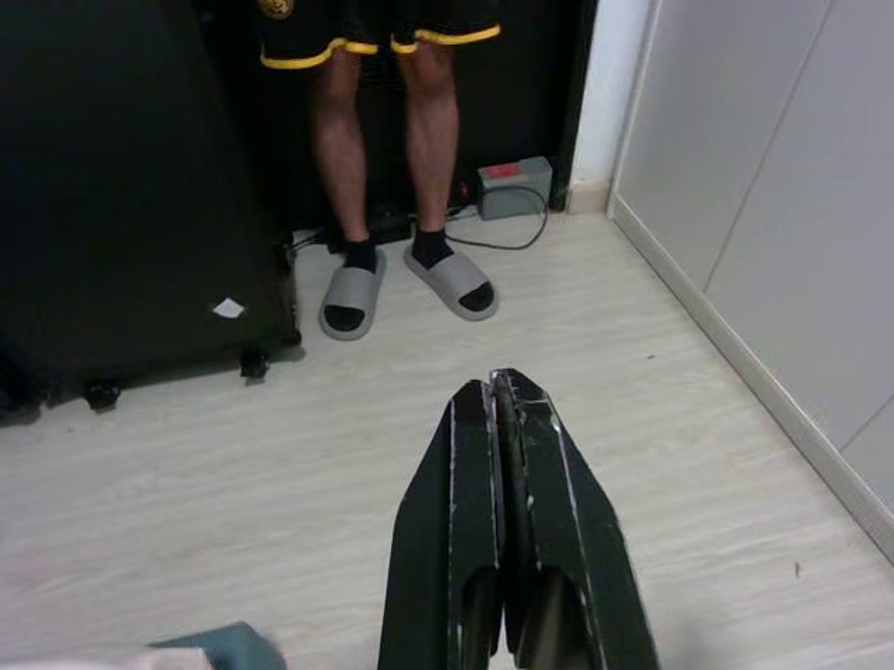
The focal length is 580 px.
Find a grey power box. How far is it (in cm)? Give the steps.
Position in the image: (532, 173)
Edges: (482, 191), (550, 183)
Size in pixels = √((550 - 482)² + (191 - 183)²) = 68 px
Physical size ≈ 16.0 cm
Distance from the camera = focal length × physical size / size in pixels = 580 × 16.0 / 68 = 136.5 cm
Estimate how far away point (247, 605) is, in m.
0.786
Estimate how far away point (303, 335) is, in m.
1.133
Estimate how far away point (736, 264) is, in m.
0.973
